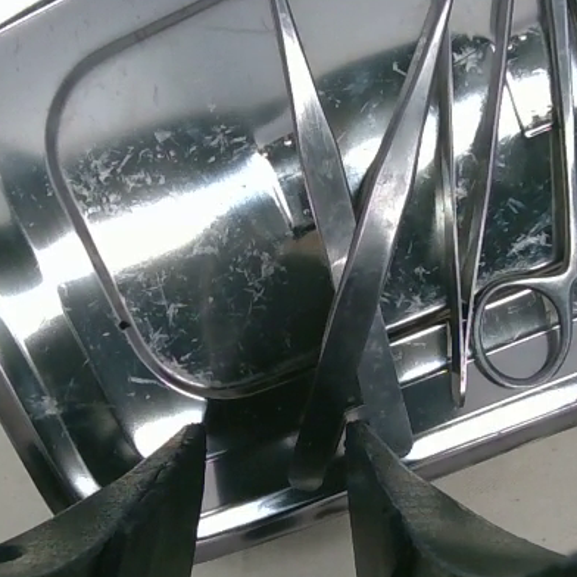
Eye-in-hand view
Question: Which way should I jog the tool to line it up with the tweezers @ (373,259), left or right? Answer in a sentence.
Answer: To reach the tweezers @ (373,259), the hand has to go right.

